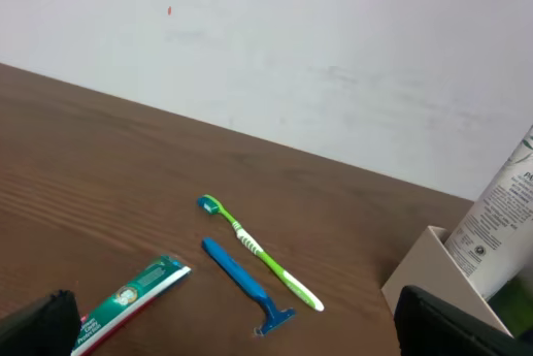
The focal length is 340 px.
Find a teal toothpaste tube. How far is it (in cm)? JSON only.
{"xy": [166, 271], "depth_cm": 29.4}
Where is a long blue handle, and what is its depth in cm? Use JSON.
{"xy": [217, 252], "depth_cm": 33.1}
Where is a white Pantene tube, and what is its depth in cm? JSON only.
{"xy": [507, 227], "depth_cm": 25.0}
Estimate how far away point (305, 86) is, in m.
0.56
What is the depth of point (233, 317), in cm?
28.6
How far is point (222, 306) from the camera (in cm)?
29.3
